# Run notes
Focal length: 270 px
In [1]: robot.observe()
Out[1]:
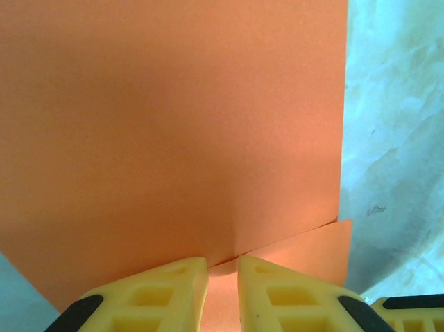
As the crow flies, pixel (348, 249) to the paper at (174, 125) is 4.3 inches.
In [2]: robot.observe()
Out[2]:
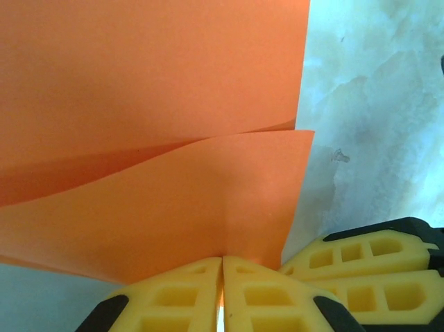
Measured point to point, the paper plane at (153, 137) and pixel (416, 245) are 3.3 inches apart.
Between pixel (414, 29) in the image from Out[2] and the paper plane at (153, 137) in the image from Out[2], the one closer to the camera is the paper plane at (153, 137) in the image from Out[2].
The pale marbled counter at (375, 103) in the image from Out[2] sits 4.4 inches from the camera.
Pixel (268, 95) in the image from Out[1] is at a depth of 3.1 inches.
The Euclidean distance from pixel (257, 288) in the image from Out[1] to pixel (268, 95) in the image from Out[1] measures 2.0 inches.
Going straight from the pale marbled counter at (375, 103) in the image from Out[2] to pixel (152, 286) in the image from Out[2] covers 4.2 inches.
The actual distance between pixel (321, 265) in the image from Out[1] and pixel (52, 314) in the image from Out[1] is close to 4.2 inches.
